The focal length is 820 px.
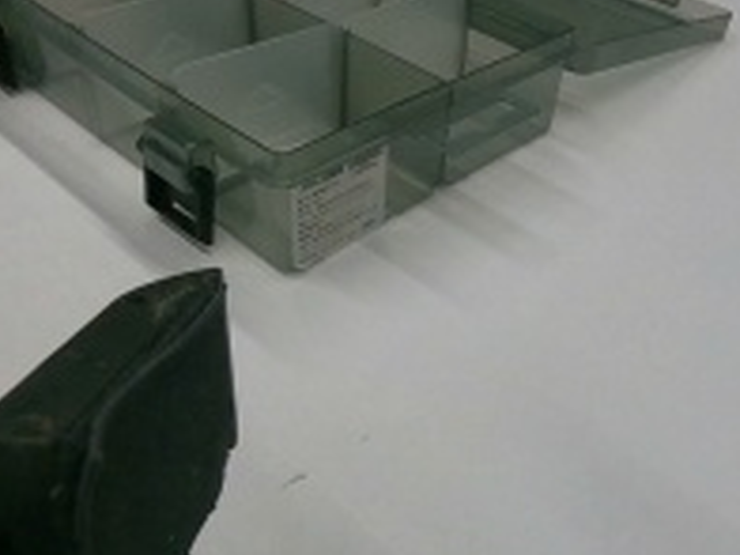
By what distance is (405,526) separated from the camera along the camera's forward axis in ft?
0.573

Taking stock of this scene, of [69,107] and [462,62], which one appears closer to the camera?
[69,107]

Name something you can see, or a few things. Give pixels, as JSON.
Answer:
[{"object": "box", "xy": [281, 35]}]

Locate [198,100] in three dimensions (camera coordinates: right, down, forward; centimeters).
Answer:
(-4.8, -5.1, 24.0)

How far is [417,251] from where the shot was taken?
24.5 centimetres

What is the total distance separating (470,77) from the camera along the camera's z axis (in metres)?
0.245

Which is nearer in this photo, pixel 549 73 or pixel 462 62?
pixel 549 73

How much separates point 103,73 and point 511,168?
0.131 metres

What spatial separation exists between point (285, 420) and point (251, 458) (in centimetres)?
1.2

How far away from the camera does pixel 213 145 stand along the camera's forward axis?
223 millimetres

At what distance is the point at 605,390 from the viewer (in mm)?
203

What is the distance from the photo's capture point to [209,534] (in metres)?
0.174

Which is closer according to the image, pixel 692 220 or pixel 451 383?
pixel 451 383

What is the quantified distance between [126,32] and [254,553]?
0.176 meters

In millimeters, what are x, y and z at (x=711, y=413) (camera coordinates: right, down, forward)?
(86, 34, 197)

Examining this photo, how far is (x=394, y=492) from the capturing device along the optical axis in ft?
0.595

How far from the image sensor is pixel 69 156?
10.98 inches
